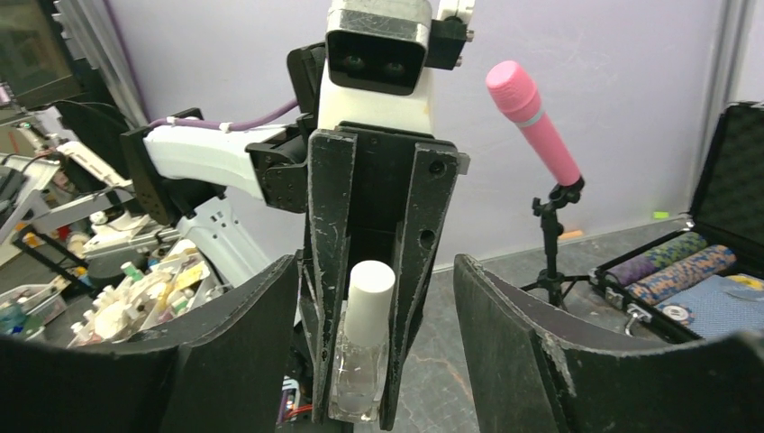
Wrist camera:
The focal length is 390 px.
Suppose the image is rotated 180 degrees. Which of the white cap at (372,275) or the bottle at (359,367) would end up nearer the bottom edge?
the white cap
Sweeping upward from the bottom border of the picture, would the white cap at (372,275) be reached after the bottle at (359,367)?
yes
